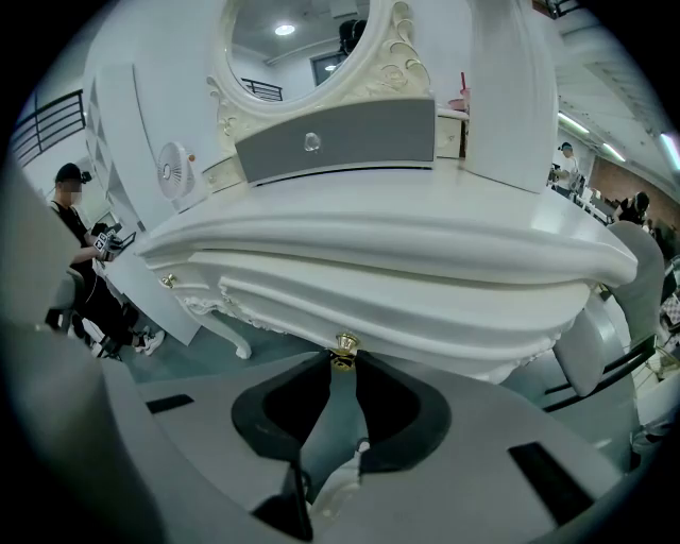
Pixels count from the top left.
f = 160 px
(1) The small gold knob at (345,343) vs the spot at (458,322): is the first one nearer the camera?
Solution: no
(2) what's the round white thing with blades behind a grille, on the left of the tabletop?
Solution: a small fan
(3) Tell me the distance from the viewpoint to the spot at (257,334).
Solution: 84.6 centimeters
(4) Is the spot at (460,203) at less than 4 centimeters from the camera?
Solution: no
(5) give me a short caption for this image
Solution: A gripper's wrist camera faces an ornate dressing table in a workspace with people in the background.
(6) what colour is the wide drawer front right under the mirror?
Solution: The drawer front is grey.
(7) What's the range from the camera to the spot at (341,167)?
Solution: 15.4 centimeters
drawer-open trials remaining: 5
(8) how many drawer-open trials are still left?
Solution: There are 5 drawer-open trials left.
